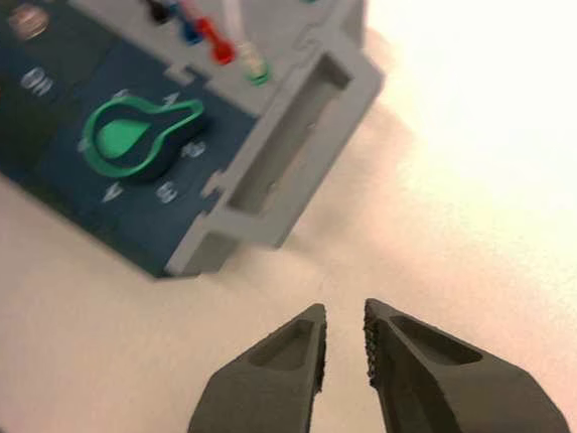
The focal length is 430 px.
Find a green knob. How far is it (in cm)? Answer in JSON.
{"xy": [137, 133], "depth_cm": 22.3}
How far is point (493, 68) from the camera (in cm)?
32.4
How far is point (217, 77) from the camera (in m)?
0.24
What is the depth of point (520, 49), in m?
0.32
